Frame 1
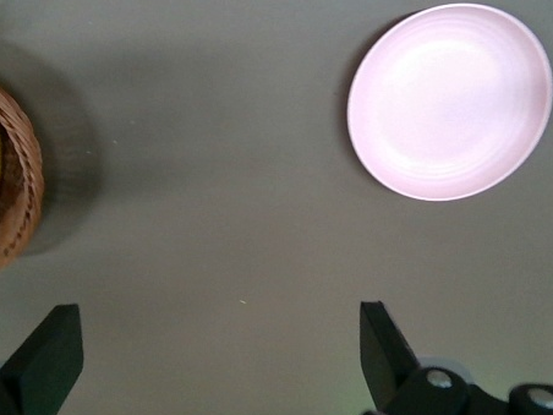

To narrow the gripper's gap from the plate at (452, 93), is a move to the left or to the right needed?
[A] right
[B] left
[A] right
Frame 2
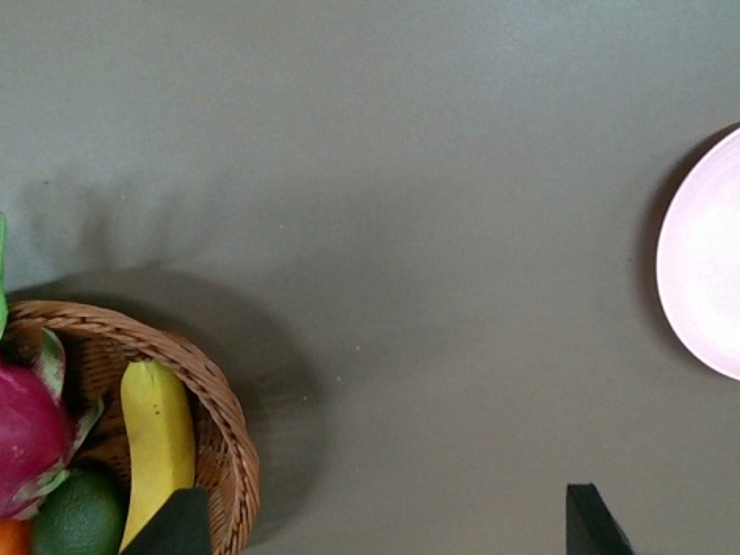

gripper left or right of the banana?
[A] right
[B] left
[A] right
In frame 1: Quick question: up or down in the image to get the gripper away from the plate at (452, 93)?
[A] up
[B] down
[B] down
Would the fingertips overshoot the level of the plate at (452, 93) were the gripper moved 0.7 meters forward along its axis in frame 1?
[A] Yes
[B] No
[A] Yes
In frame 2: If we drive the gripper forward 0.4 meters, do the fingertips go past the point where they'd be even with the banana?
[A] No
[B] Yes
[B] Yes
